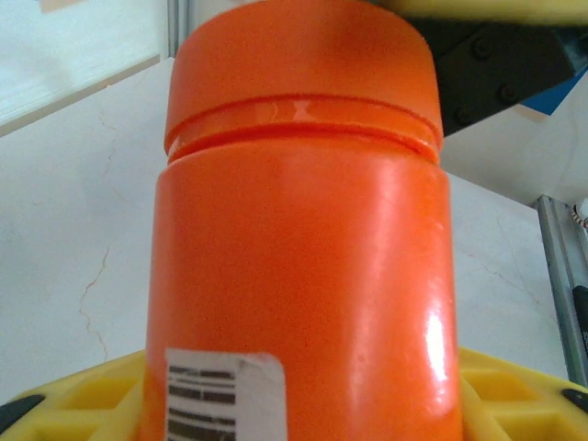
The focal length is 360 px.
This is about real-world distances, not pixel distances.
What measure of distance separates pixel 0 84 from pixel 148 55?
276 mm

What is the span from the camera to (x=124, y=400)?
63 mm

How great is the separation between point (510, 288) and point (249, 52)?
19.57 inches

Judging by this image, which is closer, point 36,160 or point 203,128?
point 203,128

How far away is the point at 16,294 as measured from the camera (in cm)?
31.1

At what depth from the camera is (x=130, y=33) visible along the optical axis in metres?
0.589

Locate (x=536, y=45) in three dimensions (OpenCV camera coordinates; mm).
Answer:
(65, -47, 96)

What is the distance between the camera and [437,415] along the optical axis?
5.5 cm

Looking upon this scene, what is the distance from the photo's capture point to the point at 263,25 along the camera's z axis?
0.200 ft

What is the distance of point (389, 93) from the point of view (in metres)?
0.060

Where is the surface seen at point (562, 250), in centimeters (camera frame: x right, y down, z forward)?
(39.9, 4.5, 53.2)

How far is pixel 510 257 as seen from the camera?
495mm

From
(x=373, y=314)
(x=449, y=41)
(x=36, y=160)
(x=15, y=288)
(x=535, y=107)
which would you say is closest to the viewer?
(x=373, y=314)

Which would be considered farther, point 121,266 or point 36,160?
point 36,160

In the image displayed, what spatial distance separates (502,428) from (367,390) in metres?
0.024

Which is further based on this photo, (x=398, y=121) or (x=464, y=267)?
(x=464, y=267)

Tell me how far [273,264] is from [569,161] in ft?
2.333

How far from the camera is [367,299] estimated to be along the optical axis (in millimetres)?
53

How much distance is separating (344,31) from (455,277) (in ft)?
1.456

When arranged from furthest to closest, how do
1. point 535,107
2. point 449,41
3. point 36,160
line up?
point 535,107 → point 36,160 → point 449,41

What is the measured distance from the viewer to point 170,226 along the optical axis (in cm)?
6.1

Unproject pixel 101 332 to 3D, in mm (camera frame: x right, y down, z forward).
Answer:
(-164, 96, 305)

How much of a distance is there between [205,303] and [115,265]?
34.0 centimetres
